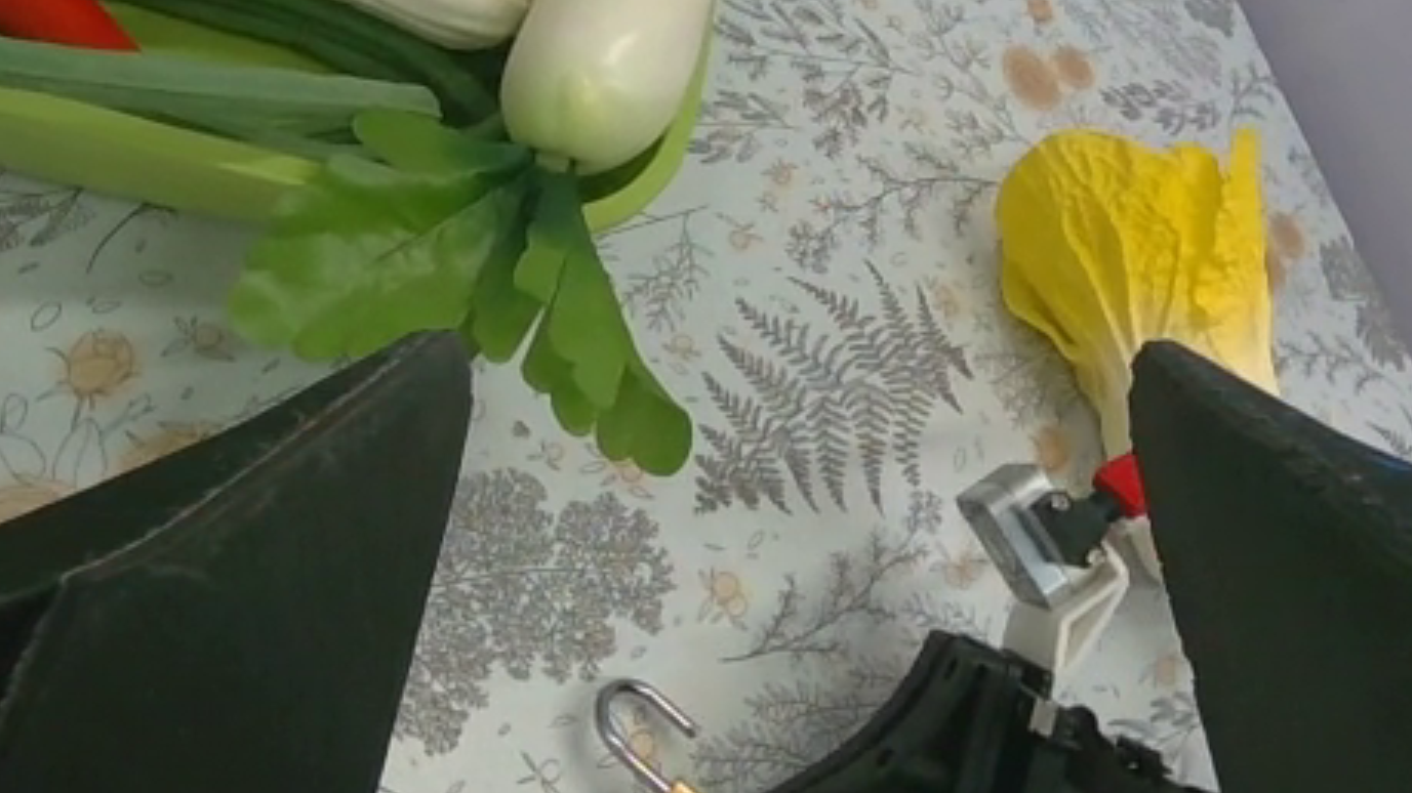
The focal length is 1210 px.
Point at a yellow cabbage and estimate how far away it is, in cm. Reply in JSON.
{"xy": [1133, 247], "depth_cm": 51.3}
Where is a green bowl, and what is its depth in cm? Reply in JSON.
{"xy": [35, 133], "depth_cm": 30.1}
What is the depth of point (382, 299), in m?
0.317
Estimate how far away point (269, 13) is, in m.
0.390
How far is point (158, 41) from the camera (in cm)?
38.2
